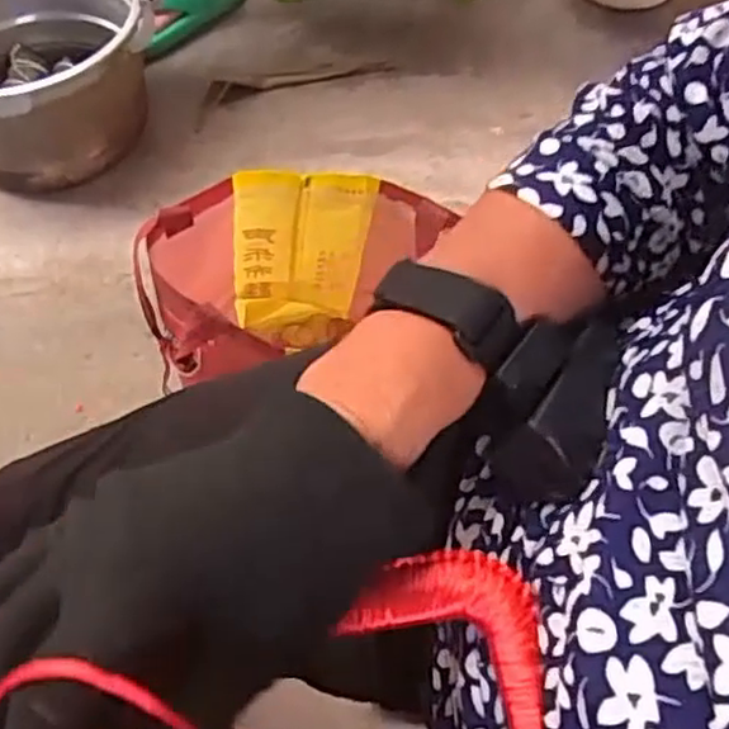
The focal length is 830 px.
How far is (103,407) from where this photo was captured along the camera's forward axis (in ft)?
3.028

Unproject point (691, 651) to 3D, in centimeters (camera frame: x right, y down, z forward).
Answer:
(9.0, 7.8, 24.1)

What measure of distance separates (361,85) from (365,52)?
0.063m

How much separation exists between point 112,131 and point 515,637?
92.9 centimetres

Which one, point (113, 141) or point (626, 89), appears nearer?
point (626, 89)

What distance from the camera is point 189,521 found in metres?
0.250

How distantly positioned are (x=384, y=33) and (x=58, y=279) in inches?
23.79

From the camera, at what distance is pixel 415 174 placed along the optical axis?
1.076 metres

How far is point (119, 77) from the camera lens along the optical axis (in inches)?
39.12

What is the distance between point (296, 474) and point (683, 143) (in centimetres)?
20.2

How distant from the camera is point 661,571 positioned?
0.829 ft

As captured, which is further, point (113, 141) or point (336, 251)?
point (113, 141)

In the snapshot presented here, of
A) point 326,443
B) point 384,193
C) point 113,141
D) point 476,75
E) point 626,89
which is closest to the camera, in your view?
point 326,443

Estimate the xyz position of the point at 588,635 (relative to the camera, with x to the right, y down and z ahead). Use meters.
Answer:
(0.064, 0.078, 0.251)

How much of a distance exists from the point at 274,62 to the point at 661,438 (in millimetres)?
1050

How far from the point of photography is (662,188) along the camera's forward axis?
330 mm

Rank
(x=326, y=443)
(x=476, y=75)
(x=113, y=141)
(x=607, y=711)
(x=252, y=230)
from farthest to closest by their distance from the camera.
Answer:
(x=476, y=75) → (x=113, y=141) → (x=252, y=230) → (x=326, y=443) → (x=607, y=711)

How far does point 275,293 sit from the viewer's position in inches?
34.43

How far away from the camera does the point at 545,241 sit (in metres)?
0.321

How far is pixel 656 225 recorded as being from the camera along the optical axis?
0.331 metres

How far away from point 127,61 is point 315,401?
2.741 ft

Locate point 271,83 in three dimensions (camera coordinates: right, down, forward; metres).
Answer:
(-0.135, -0.411, 1.171)

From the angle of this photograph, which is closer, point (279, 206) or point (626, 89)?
point (626, 89)
